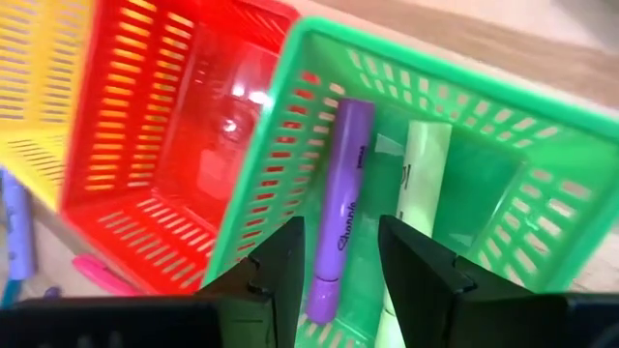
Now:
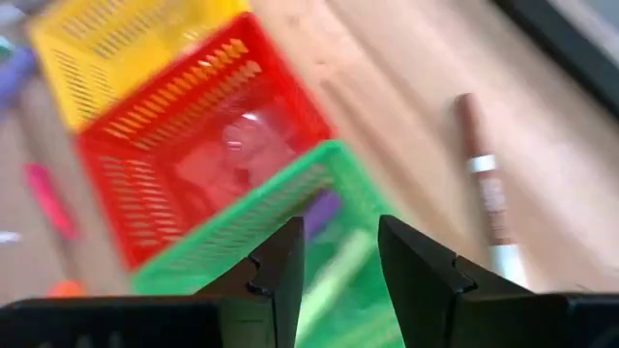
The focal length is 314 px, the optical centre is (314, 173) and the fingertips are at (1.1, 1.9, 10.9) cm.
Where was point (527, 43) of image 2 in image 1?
out of view
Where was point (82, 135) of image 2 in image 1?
[63, 210]
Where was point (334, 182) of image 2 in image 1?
[343, 88]
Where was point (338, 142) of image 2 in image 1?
[310, 20]
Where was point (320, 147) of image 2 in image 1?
[288, 44]
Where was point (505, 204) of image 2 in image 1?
out of view
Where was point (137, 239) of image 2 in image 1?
[173, 273]
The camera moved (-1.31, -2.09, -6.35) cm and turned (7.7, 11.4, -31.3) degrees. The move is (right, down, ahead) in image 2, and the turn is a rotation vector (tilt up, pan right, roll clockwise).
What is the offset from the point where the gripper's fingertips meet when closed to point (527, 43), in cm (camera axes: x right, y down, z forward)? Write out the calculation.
Match in image 1: out of view, so can't triangulate
Depth by eye: about 22.4 cm
Right of the camera: about 15.4 cm
Down from the camera: about -9.5 cm
Offset = (right, down, depth) - fingertips = (15.4, -9.5, 22.4) - (1.1, 1.9, 10.9) = (14.3, -11.4, 11.5) cm
Between the fingers? no
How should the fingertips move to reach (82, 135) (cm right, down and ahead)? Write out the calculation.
Match in image 1: (63, 210)
Lens distortion: small
With the camera's turn undone = (63, 210) rotated by (-7.7, -11.4, 31.3) degrees = (-46, 79)
Disparity in x = -46 - 82 = -128 px
Pixels from centre = -46 - 314 = -360 px
Depth = (focal length * move right - pixels from centre * move ahead) / disparity = (314 * (-1.31) - (-360) * (-6.35)) / (-128) = (-411.34 - 2286) / (-128) = -2697.34 / (-128) = 21.1 cm
Right of the camera: about -15.8 cm
Down from the camera: about -2.6 cm
Offset = (right, down, depth) - fingertips = (-15.8, -2.6, 21.1) - (1.1, 1.9, 10.9) = (-16.9, -4.5, 10.2) cm
Between the fingers? no
